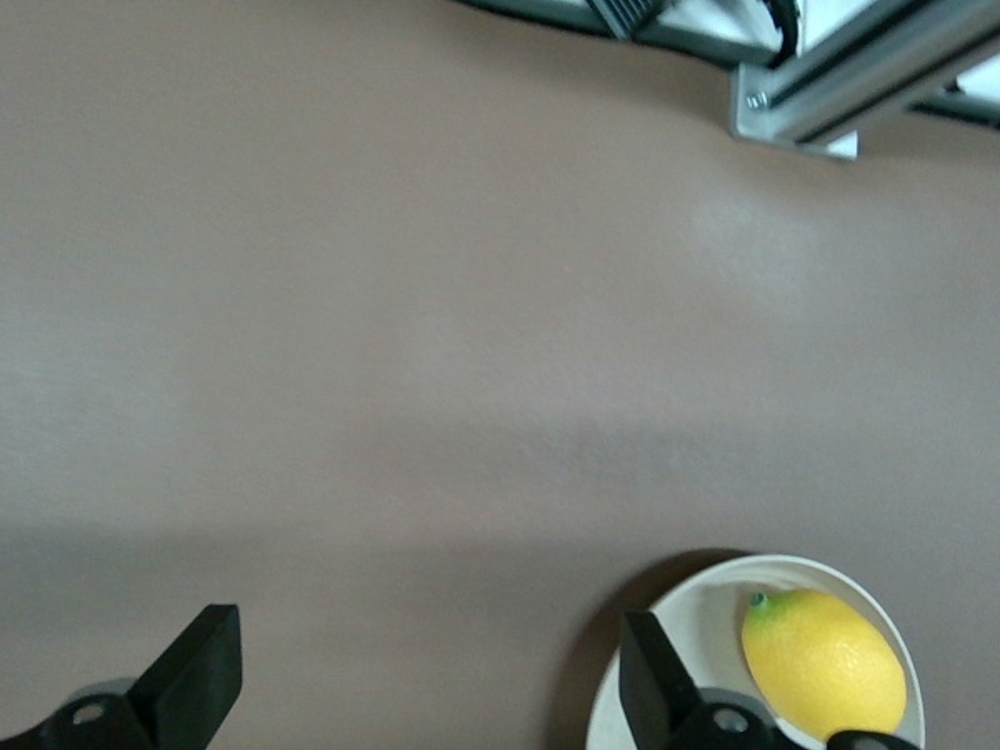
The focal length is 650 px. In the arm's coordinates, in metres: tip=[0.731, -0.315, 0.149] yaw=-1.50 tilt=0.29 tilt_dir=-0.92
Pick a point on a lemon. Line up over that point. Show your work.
Lemon: pixel (827, 672)
Spot straight below the gripper: (376, 549)
Offset right in the picture ≈ 0.196 m
Offset up in the picture ≈ -0.056 m
Picture right, in the arm's axes = (cos(yaw), sin(yaw)) = (cos(-1.50), sin(-1.50)) = (0.071, -0.997)
Picture up, in the arm's axes = (-sin(yaw), cos(yaw)) = (0.997, 0.071)
Move = offset right × picture right + offset up × picture up = 0.196 × (0.071, -0.997) + (-0.056) × (0.997, 0.071) = (-0.042, -0.199) m
Goal = tip + move = (0.731, -0.315) + (-0.042, -0.199) = (0.689, -0.514) m
Length of the move = √((-0.042)² + (-0.199)²) = 0.203 m
Lined up already (within 0.02 m)? 0.203 ≥ 0.02, so no
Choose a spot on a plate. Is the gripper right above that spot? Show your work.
Plate: pixel (702, 614)
Spot straight below the gripper: (376, 549)
Offset right in the picture ≈ 0.169 m
Offset up in the picture ≈ -0.041 m
Picture right, in the arm's axes = (cos(yaw), sin(yaw)) = (cos(-1.50), sin(-1.50)) = (0.071, -0.997)
Picture up, in the arm's axes = (-sin(yaw), cos(yaw)) = (0.997, 0.071)
Move = offset right × picture right + offset up × picture up = 0.169 × (0.071, -0.997) + (-0.041) × (0.997, 0.071) = (-0.029, -0.171) m
Goal = tip + move = (0.731, -0.315) + (-0.029, -0.171) = (0.702, -0.486) m
Length of the move = √((-0.029)² + (-0.171)²) = 0.173 m
Lined up (within 0.02 m)? 0.173 ≥ 0.02, so no
